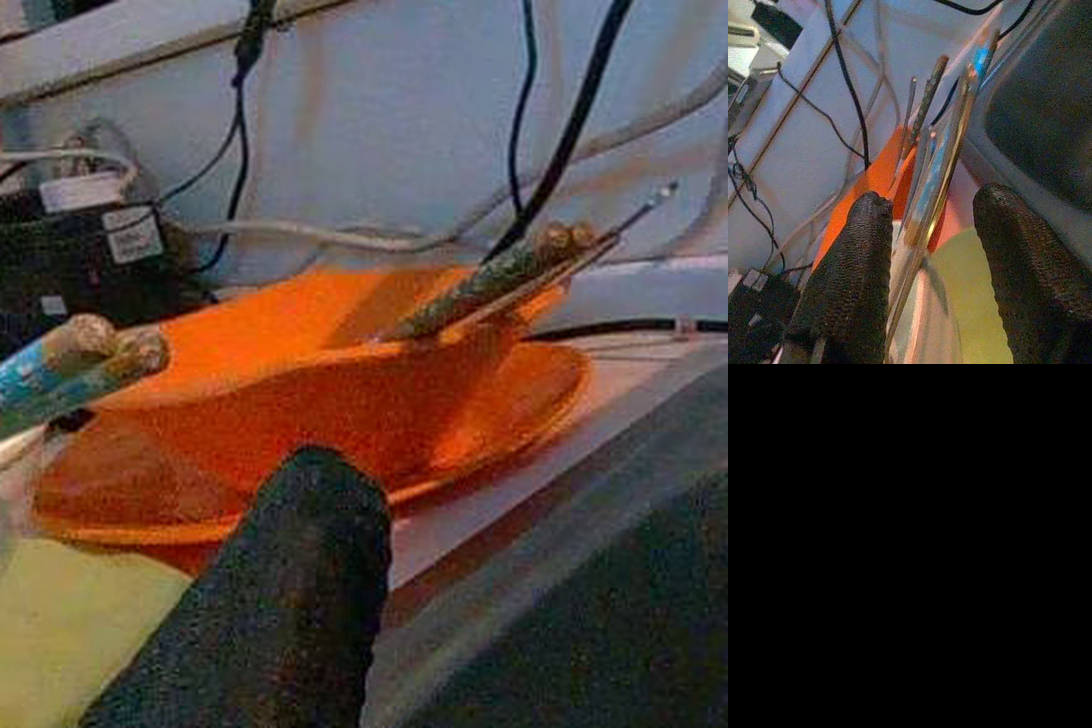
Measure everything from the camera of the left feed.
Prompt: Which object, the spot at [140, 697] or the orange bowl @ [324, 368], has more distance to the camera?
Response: The orange bowl @ [324, 368]

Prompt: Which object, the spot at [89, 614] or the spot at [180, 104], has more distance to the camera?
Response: The spot at [180, 104]

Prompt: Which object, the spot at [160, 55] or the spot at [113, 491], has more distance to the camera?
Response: The spot at [160, 55]

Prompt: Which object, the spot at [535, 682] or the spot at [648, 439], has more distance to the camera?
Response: The spot at [648, 439]

